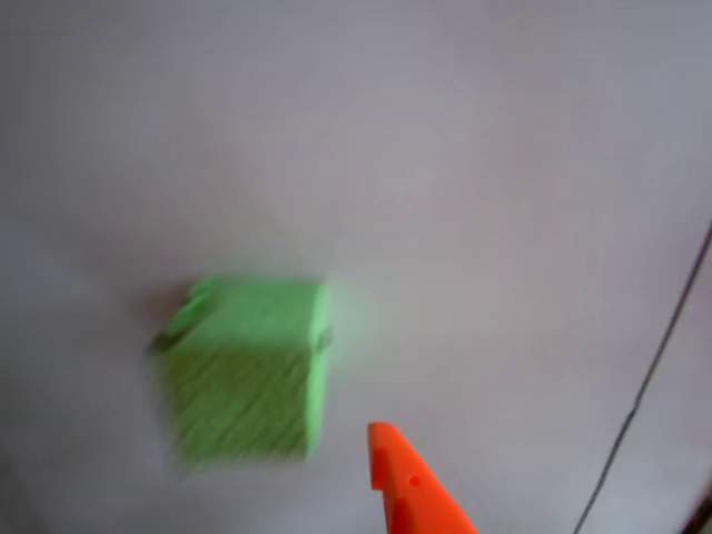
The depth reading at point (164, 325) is 23.2 cm.
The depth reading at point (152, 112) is 18.4 cm.
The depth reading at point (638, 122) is 19.1 cm.
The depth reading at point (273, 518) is 30.7 cm.
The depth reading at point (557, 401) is 26.4 cm.
